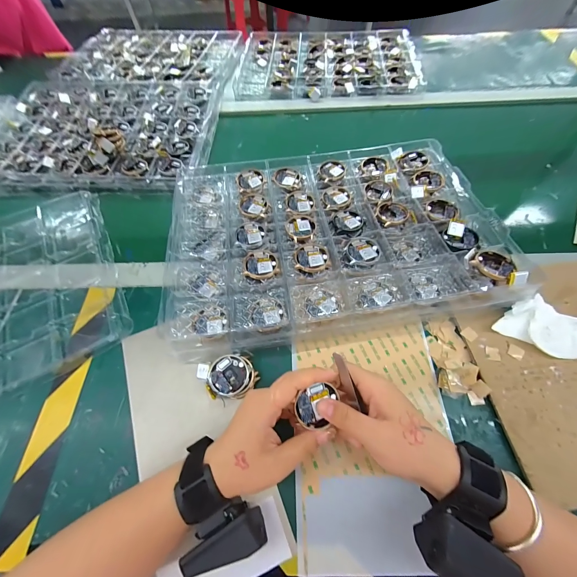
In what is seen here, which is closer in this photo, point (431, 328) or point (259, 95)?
point (431, 328)

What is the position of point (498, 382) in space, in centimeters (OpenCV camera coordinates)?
(23.7, 10.6, 29.5)

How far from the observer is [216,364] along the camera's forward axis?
0.976 ft

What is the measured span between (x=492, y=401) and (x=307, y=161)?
41.7cm

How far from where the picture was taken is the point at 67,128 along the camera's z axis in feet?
1.767

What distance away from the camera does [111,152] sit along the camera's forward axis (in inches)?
19.11

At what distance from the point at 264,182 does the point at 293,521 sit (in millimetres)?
434

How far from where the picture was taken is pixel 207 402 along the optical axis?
12.30 inches

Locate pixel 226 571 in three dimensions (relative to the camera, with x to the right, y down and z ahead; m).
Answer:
(-0.057, 0.262, 0.242)

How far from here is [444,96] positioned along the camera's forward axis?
579 mm

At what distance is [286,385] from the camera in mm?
228

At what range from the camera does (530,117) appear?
1.801 feet

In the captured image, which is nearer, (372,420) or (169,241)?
(372,420)

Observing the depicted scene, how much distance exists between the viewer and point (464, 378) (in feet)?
0.934

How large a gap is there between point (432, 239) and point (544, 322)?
160 millimetres

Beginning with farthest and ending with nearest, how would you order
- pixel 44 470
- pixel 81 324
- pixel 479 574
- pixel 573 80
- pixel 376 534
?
pixel 573 80 > pixel 81 324 > pixel 44 470 > pixel 376 534 > pixel 479 574

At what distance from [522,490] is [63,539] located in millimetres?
381

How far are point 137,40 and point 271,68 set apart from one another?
0.440 metres

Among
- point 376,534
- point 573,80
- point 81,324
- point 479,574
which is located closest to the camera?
point 479,574

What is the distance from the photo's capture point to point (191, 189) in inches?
16.79

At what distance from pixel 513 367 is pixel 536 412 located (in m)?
0.047

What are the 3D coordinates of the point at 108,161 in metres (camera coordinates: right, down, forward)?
(-0.336, -0.239, 0.487)

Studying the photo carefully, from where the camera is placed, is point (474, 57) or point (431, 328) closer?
point (431, 328)
